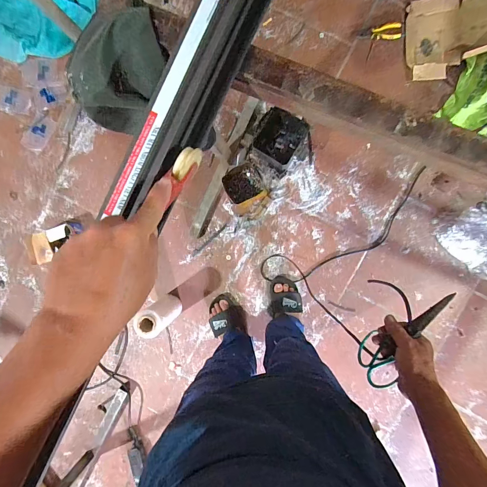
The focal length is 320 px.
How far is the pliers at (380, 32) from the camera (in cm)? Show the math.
Edges: (357, 36), (403, 29)
Real size across the line of sight: about 16.4 cm
Apparent size = sqrt((403 - 357)^2 + (36 - 29)^2) = 47 px
Depth = focal length * real size / apparent size = 320 * 16.4 / 47 = 111.7 cm
